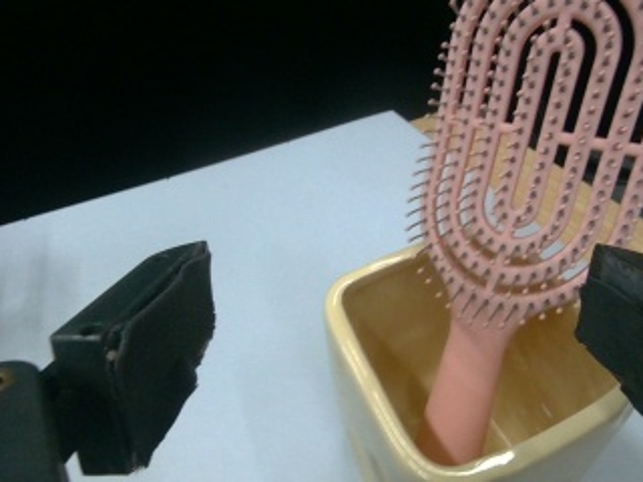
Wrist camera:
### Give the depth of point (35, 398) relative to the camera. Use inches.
It's 2.3 inches away.

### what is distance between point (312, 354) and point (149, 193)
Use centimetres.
Around 23.9 centimetres, point to point.

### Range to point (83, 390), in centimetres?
It's 6.1 centimetres away.

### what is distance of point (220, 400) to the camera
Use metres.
0.251 metres or so.

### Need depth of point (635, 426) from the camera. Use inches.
Close to 8.2 inches.

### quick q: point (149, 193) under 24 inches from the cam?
Yes

